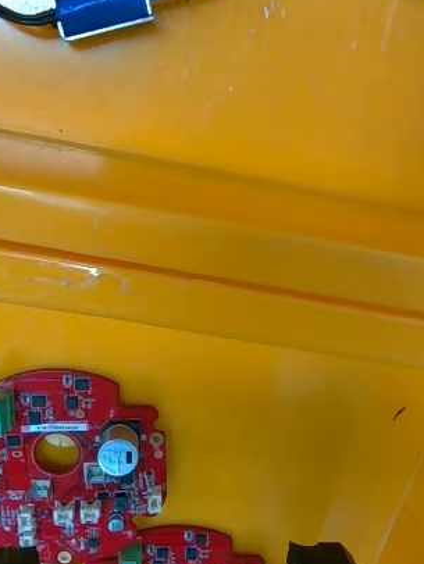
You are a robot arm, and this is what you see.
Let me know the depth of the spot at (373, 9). 189 mm
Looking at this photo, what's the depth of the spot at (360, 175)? 206 mm
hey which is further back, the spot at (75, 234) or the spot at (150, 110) The spot at (150, 110)
